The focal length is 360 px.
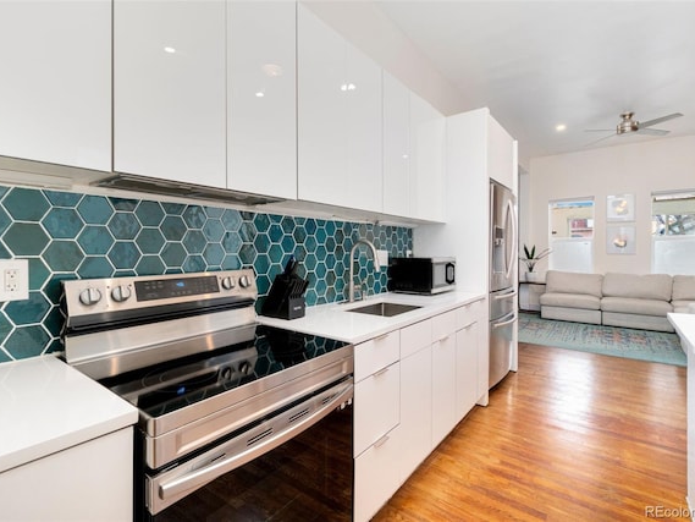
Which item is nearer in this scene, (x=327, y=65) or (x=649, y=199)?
(x=327, y=65)

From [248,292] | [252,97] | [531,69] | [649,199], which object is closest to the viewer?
[252,97]

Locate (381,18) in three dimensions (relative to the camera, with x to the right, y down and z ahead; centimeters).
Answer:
(25, -183, 272)

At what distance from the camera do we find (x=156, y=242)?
1.36m

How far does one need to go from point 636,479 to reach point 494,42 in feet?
10.8

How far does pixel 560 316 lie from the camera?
5.94 metres

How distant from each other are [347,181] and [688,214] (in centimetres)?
673

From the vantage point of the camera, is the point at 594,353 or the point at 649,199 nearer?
the point at 594,353

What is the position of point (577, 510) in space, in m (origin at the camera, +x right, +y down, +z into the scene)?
(1.07, 1.17, 1.72)

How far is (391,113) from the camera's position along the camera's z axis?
2.17 m

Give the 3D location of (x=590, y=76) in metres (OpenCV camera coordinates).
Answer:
(2.49, -1.90, 3.77)

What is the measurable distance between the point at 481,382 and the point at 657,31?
3179 mm

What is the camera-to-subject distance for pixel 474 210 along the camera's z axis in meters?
2.83

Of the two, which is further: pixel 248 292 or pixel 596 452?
pixel 596 452

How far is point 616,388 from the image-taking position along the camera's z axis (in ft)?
10.6

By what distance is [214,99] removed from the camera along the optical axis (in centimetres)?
119

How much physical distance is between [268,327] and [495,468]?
151 centimetres

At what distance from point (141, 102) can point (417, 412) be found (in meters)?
1.77

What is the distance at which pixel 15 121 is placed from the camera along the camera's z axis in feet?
2.60

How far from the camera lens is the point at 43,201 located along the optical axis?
1.09 m

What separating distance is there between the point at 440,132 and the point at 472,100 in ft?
6.17

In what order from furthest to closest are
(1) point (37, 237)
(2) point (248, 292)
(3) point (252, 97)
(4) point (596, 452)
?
(4) point (596, 452)
(2) point (248, 292)
(3) point (252, 97)
(1) point (37, 237)

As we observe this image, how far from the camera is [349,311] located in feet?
6.79
